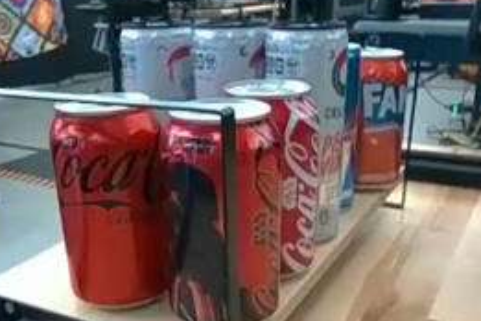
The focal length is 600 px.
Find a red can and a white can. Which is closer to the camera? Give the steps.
Red can: pixel (107, 137), depth ≈ 32.1 cm
White can: pixel (225, 43), depth ≈ 41.9 cm
Depths: 32.1 < 41.9
Closer to the camera: red can
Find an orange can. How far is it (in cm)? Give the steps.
Location: (382, 67)
Edges: (378, 189), (385, 49)
Apparent size = √((385 − 378)² + (189 − 49)²) = 140 px
Physical size ≈ 12.4 cm
Distance from the camera = focal length × physical size / apparent size = 600 × 12.4 / 140 = 53.1 cm
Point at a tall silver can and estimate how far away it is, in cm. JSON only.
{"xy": [303, 45], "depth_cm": 39.3}
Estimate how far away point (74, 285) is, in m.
0.368
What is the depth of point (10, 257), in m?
2.538
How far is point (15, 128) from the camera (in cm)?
458.7
